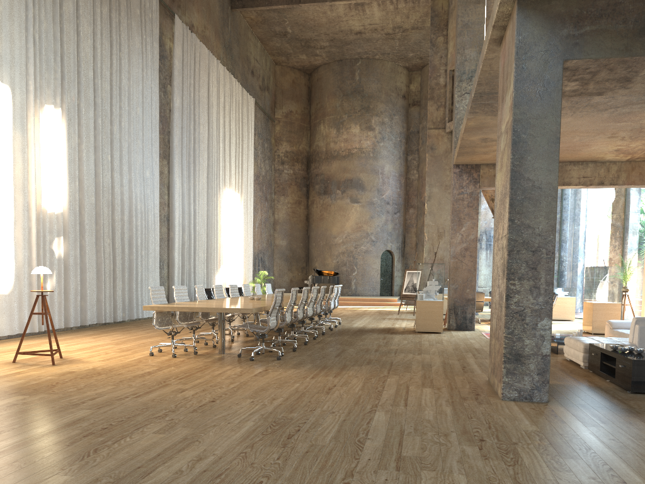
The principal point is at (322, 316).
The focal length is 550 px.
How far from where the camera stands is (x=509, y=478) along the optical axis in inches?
131

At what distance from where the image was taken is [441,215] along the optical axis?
19.7 m

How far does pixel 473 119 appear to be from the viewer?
30.2ft

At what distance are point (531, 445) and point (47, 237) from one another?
32.6 ft

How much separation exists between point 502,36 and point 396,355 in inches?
180

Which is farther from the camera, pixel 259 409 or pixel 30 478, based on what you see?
pixel 259 409

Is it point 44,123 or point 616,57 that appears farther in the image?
point 44,123

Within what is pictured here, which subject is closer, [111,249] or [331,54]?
[111,249]

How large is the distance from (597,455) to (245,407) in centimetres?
287

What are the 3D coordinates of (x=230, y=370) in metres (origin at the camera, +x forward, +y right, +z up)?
(7.03, -1.16, -0.68)

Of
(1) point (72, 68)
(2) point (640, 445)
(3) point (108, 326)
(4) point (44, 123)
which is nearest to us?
(2) point (640, 445)

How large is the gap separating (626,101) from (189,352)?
297 inches

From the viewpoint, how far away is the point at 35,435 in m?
4.07

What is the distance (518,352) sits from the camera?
5.45 meters

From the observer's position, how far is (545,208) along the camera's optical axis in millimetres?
5316

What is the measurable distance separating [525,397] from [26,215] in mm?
9244

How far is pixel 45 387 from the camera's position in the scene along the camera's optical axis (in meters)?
5.77

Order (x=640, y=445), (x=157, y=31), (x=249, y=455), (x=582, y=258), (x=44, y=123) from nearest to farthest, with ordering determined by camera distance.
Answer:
(x=249, y=455), (x=640, y=445), (x=44, y=123), (x=157, y=31), (x=582, y=258)

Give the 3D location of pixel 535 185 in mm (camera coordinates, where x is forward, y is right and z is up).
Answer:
(5317, 2048, 1261)

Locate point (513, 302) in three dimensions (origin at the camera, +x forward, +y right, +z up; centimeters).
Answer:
(542, 187, 14)

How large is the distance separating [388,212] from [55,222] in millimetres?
18494

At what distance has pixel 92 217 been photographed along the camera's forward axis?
12.2 m

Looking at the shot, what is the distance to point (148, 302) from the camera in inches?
584
